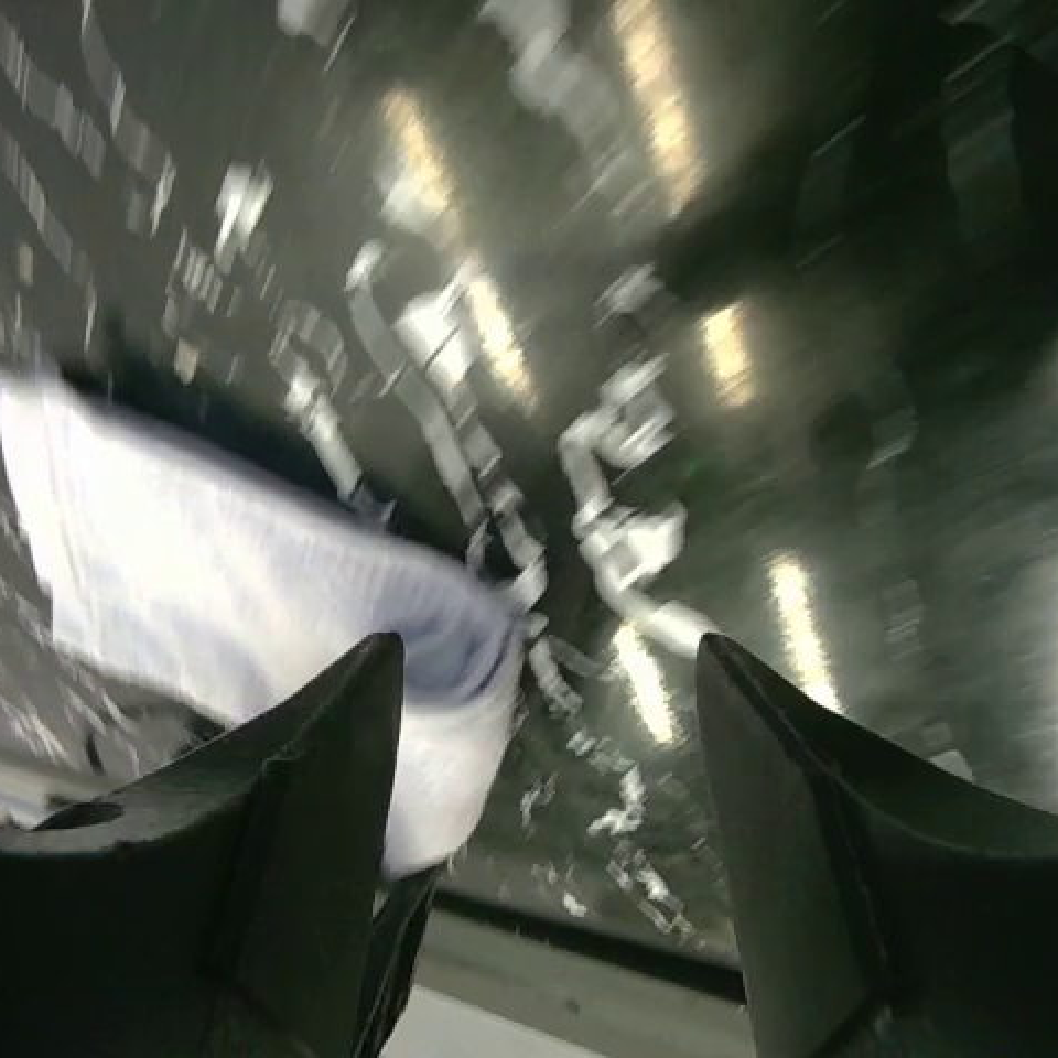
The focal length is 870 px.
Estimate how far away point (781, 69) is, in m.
0.118
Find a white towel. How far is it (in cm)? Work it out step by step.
Location: (212, 585)
Opposite edges: (1, 426), (497, 771)
Size in the image = sqrt((497 - 1)^2 + (771 - 426)^2) = 604 px
Physical size: about 17.6 cm
Distance from the camera = focal length * physical size / size in the image = 870 * 17.6 / 604 = 25.4 cm
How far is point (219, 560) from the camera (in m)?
0.248
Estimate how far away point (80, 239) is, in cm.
20.3
